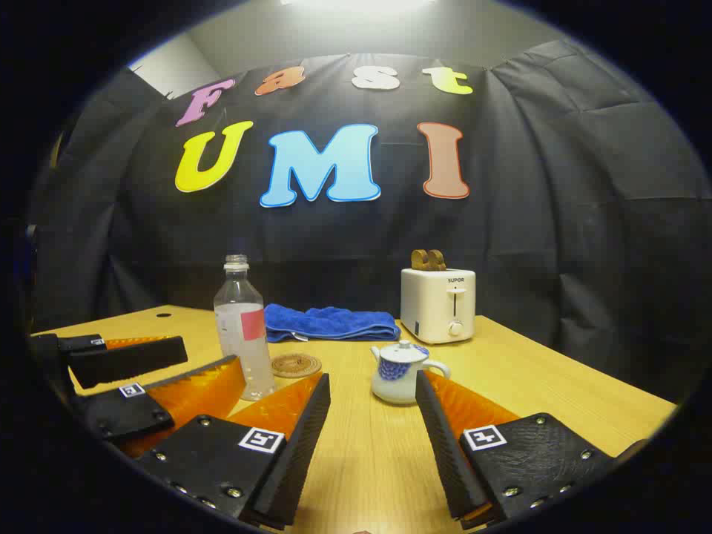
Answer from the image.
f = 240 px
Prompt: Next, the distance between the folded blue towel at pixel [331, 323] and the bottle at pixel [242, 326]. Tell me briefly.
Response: ~284 millimeters

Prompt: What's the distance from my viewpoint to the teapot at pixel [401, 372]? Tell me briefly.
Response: Depth: 243 millimeters.

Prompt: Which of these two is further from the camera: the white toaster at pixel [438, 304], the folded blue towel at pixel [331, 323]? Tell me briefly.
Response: Farther: the folded blue towel

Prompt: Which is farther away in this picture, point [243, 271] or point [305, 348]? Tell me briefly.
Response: It's point [305, 348].

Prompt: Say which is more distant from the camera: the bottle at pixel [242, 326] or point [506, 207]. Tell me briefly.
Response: point [506, 207]

